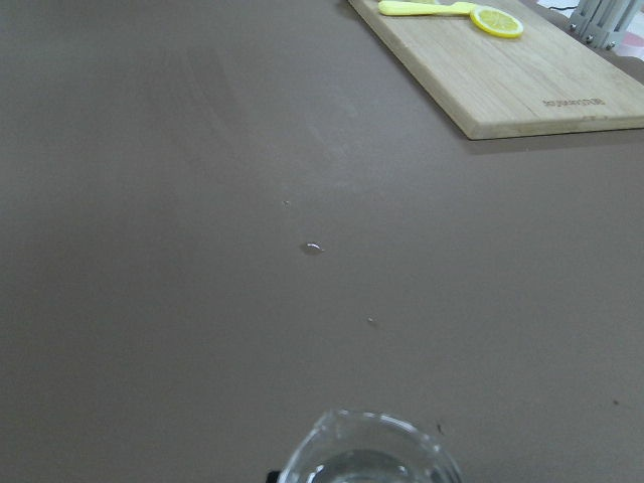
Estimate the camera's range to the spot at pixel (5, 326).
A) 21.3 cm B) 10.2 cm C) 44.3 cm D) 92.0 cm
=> A
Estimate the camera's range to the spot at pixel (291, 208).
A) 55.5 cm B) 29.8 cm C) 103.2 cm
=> B
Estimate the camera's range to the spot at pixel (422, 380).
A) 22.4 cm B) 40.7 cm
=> A
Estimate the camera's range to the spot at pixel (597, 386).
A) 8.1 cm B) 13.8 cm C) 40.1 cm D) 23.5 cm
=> D
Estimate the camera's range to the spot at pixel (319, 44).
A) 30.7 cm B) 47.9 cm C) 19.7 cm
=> B
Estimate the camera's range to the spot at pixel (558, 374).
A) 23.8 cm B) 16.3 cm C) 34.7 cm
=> A
